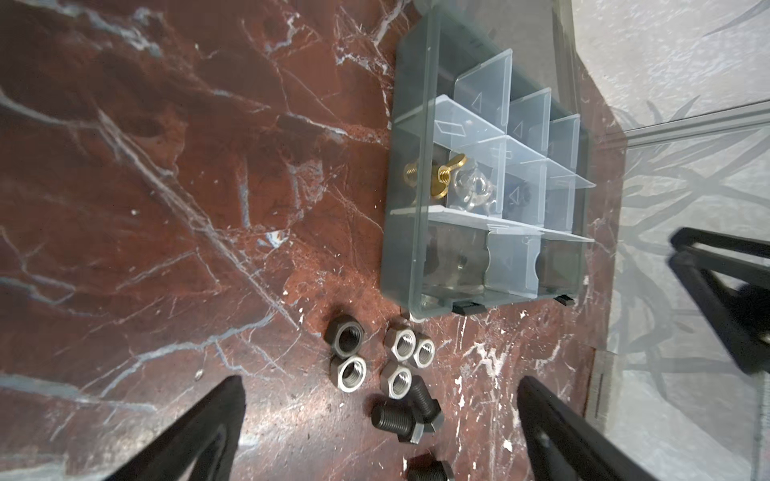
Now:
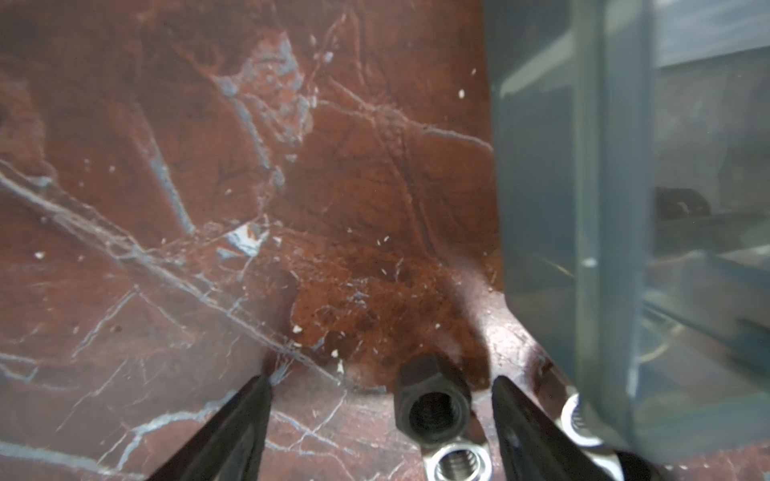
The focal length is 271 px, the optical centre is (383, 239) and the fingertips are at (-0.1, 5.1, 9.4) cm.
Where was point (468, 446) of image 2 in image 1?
[359, 360]
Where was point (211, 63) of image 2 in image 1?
[288, 158]
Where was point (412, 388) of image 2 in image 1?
[342, 324]
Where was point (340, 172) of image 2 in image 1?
[327, 220]
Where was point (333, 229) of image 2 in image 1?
[318, 244]
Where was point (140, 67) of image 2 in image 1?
[254, 145]
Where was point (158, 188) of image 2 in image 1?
[238, 199]
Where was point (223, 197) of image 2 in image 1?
[272, 215]
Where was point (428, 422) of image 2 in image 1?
[346, 343]
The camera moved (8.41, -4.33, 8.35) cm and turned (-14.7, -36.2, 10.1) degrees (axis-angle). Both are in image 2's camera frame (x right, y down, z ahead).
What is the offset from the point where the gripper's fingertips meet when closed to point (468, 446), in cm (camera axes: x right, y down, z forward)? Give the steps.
Match in image 1: (359, 360)
Lens distortion: small
Without the rotation = (359, 360) rotated by (14.7, 36.2, -10.1) degrees = (560, 282)
Disparity in y = 282 − 446 = -164 px
Pixels from centre = 282 − 239 = 43 px
Depth = (focal length × move down − pixels from centre × move ahead) / disparity = (271 × (-4.33) − 43 × 8.35) / (-164) = (-1173.43 − 359.05) / (-164) = -1532.48 / (-164) = 9.3 cm
Right of the camera ≈ 2.9 cm
Down from the camera ≈ 6.7 cm
Offset = (right, down, depth) − fingertips = (2.9, 6.7, 9.3) − (-0.1, 5.1, 9.4) = (3.0, 1.6, -0.1) cm
If I closed now, would that point be between the fingertips? maybe
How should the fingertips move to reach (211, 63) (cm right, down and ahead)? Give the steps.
Match in image 1: (288, 158)
Lens distortion: small
Without the rotation = (288, 158) rotated by (14.7, 36.2, -10.1) degrees = (444, 81)
Disparity in x = 444 − 211 = 233 px
Pixels from centre = 444 − 383 = 61 px
Depth = (focal length × move right − pixels from centre × move ahead) / disparity = (271 × 8.41 − 61 × 8.35) / 233 = (2279.11 − 509.35) / 233 = 1769.76 / 233 = 7.6 cm
Right of the camera ≈ -4.9 cm
Down from the camera ≈ -4.6 cm
Offset = (right, down, depth) − fingertips = (-4.9, -4.6, 7.6) − (-0.1, 5.1, 9.4) = (-4.8, -9.7, -1.8) cm
If I closed now, would that point be between the fingertips? no
